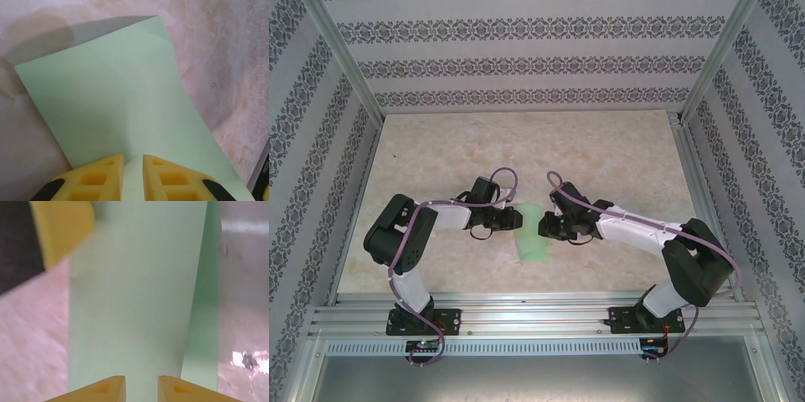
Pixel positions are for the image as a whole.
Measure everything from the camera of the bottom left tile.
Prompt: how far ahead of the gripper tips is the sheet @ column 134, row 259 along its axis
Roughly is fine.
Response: about 7 cm

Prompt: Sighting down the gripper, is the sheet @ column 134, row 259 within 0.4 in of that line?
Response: nope

